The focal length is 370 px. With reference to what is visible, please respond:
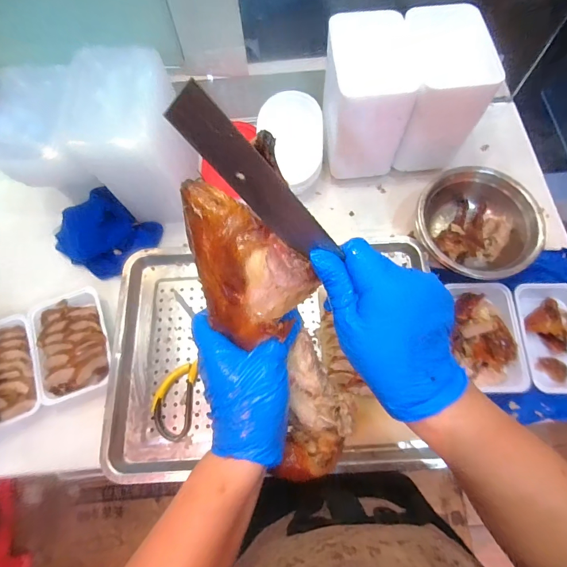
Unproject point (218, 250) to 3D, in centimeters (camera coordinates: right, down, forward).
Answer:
(-4.9, -2.5, 28.0)

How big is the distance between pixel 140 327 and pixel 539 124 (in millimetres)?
1946

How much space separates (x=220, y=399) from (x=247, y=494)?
0.236ft

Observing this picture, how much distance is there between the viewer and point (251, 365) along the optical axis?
28.2 centimetres

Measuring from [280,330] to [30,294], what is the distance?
601 mm

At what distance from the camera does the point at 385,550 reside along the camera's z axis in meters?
0.31

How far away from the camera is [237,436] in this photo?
27.2 centimetres

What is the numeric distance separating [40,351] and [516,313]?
73.9cm

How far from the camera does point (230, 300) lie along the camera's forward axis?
0.923 feet

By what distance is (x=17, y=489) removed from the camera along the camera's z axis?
108.2 centimetres

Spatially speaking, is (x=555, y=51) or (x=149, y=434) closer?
(x=149, y=434)

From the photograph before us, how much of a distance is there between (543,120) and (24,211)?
78.99 inches

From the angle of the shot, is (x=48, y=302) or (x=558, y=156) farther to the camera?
(x=558, y=156)

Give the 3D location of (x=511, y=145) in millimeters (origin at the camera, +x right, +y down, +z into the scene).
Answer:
(440, -266, 690)

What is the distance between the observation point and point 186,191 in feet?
0.94

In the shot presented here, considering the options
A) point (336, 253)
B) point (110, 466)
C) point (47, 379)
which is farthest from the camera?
point (47, 379)

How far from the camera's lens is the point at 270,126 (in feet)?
2.12

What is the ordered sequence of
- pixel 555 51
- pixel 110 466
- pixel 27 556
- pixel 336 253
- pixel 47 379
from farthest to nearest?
pixel 555 51, pixel 27 556, pixel 47 379, pixel 110 466, pixel 336 253

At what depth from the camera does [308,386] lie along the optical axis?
0.32 m

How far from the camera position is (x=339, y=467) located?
494 mm

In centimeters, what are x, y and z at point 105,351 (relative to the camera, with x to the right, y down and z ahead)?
(-27.7, 10.6, 58.9)

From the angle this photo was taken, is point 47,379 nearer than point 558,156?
Yes

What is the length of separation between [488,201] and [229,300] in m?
0.55
